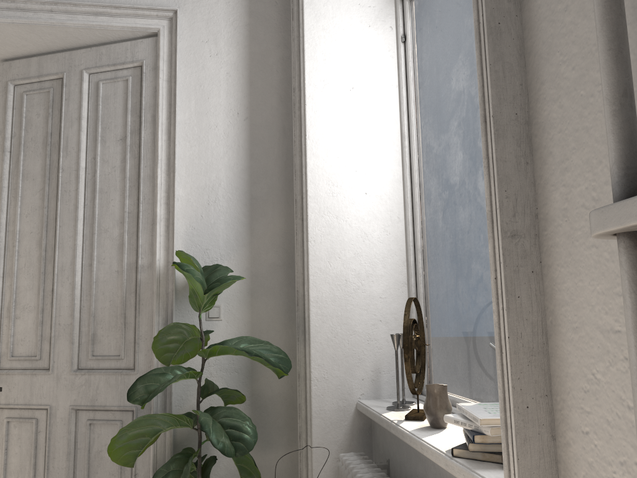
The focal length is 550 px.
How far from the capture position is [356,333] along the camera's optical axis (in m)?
2.46

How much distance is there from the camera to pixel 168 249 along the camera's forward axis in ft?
9.00

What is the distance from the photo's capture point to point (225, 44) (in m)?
2.95

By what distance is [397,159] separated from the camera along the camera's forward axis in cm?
261

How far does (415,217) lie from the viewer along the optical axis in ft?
8.27

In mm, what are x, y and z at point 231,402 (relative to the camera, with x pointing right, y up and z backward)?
(-407, -738, -2568)

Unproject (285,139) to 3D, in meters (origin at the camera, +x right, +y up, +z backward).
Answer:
(-0.17, 0.55, -2.92)

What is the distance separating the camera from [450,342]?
2.16 metres

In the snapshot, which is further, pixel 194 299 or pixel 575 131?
pixel 194 299

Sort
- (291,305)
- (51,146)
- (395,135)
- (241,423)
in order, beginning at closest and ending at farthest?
(241,423) → (395,135) → (291,305) → (51,146)

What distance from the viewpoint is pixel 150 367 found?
267 cm

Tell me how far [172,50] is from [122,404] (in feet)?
5.94

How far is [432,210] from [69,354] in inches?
76.0

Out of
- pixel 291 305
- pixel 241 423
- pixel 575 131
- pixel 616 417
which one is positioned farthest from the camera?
pixel 291 305

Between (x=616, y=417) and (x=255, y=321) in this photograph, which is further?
(x=255, y=321)

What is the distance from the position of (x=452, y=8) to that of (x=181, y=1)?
1.54 meters

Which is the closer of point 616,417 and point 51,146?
point 616,417

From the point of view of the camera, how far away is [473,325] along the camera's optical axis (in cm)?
196

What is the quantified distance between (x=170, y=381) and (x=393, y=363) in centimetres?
97

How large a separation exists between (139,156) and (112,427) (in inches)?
53.8

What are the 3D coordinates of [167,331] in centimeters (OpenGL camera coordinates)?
(-68, -40, -250)

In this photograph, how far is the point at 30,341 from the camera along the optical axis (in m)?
2.89

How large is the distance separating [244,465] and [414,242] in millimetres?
1230
